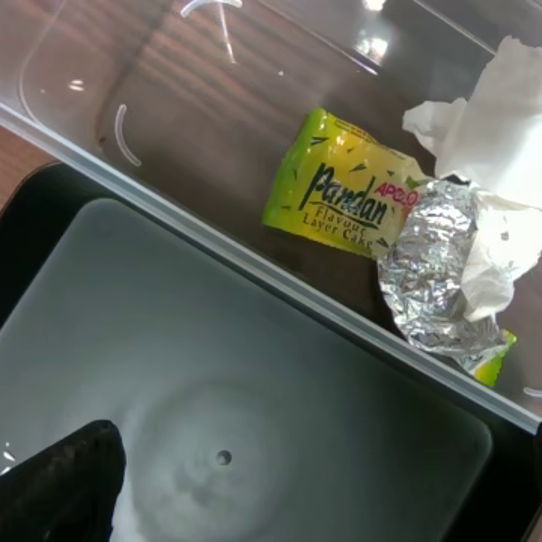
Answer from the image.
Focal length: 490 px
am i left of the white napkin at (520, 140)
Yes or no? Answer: yes
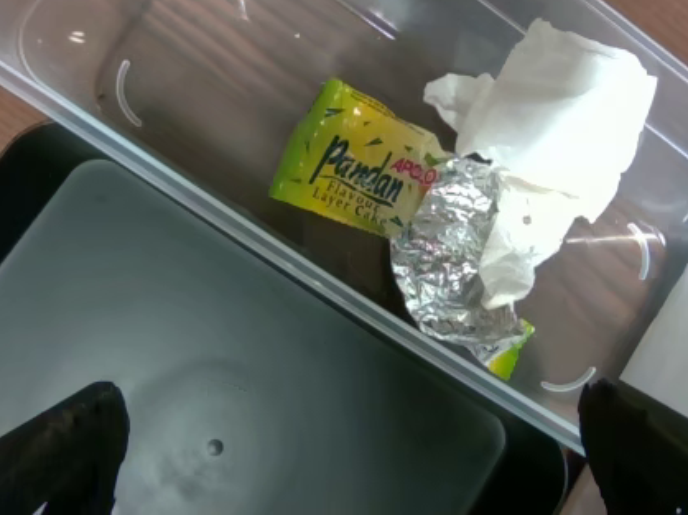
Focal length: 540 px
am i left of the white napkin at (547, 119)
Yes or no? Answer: yes
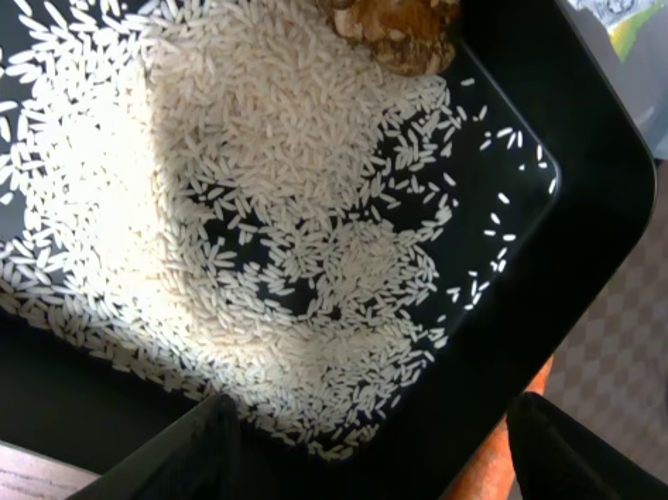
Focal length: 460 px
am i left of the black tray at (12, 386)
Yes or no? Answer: no
